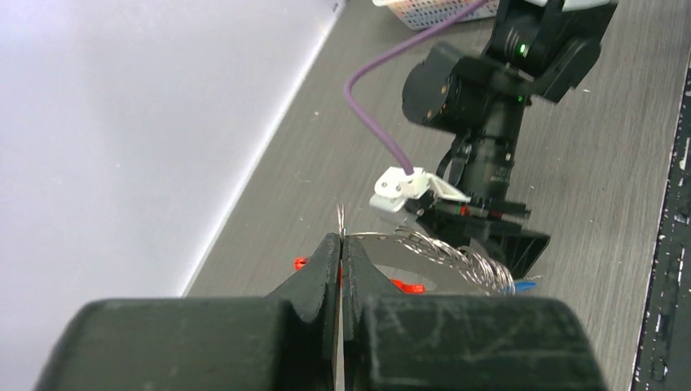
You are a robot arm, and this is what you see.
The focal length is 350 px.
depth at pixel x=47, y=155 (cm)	55.2
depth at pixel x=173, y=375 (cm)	3.0
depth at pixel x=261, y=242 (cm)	67.9
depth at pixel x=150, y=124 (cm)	65.9
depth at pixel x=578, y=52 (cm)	26.8
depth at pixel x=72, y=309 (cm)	61.1
